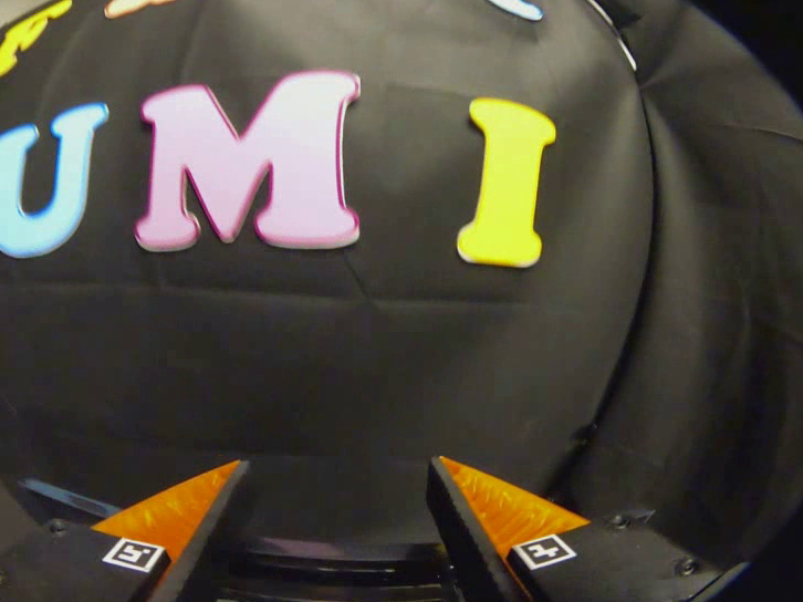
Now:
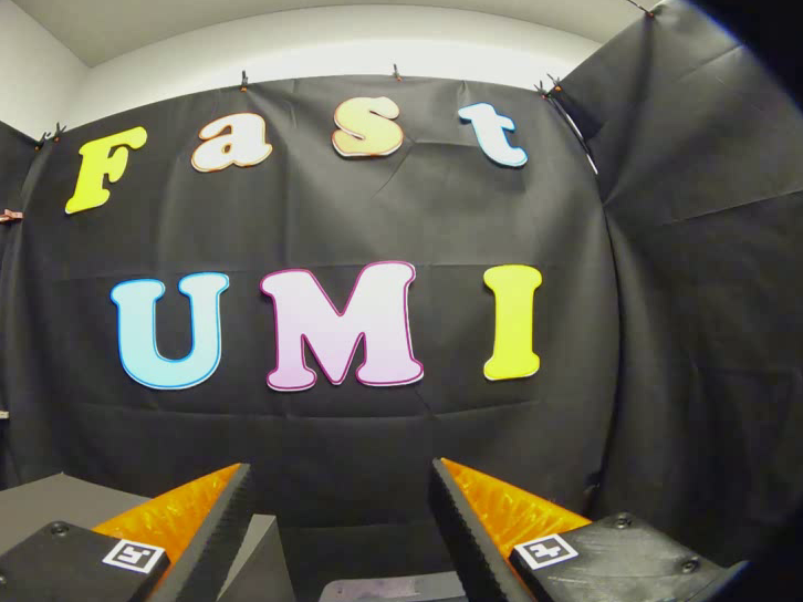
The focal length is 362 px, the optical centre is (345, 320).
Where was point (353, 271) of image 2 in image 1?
[267, 83]
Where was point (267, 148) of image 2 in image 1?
out of view
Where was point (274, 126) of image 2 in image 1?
out of view
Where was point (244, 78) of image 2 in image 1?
out of view
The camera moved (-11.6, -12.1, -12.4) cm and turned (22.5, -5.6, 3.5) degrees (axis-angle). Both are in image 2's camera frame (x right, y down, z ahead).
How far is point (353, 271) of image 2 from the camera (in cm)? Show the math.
Match in image 1: (267, 83)
Lens distortion: too large to triangulate
Depth by eye ≈ 74.2 cm
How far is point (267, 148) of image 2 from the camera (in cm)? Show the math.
Match in image 1: out of view, so can't triangulate
Depth by eye ≈ 81.1 cm
